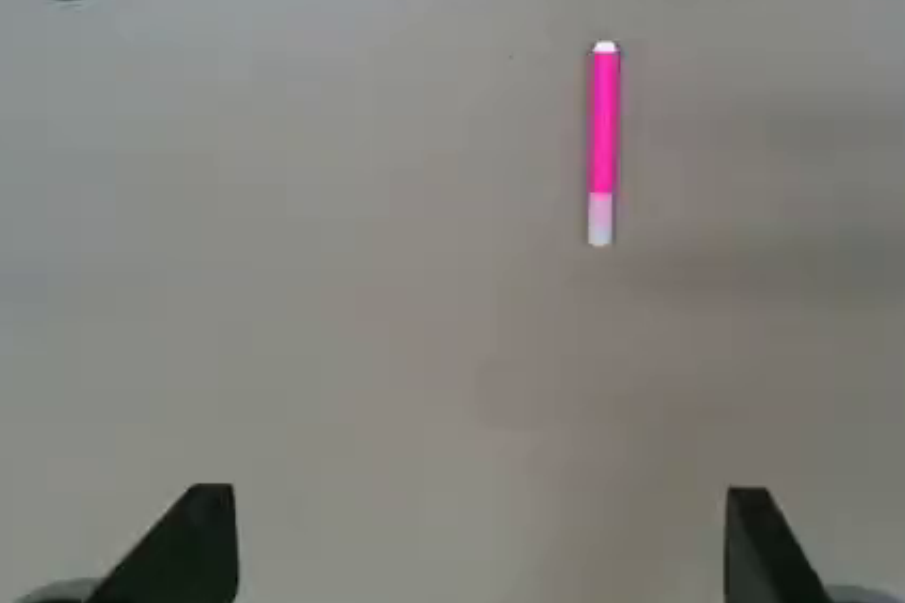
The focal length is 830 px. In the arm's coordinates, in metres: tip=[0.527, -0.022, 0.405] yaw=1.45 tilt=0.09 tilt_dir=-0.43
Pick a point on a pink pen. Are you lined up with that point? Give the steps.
Pink pen: at (604, 52)
Going straight down, the gripper lands at: (545, 173)
Error right in the image ≈ 0.039 m
Error up in the image ≈ 0.079 m
Image right, in the arm's axes = (cos(yaw), sin(yaw)) = (cos(1.45), sin(1.45)) = (0.121, 0.993)
Image up, in the arm's axes = (-sin(yaw), cos(yaw)) = (-0.993, 0.121)
Move = error right · image right + error up · image up = 0.039 · (0.121, 0.993) + 0.079 · (-0.993, 0.121) = (-0.074, 0.048) m
Target = tip + move = (0.527, -0.022) + (-0.074, 0.048) = (0.453, 0.026) m
Distance to move = √((-0.074)² + 0.048²) = 0.088 m
Lined up (within 0.02 m)? 0.088 ≥ 0.02, so no
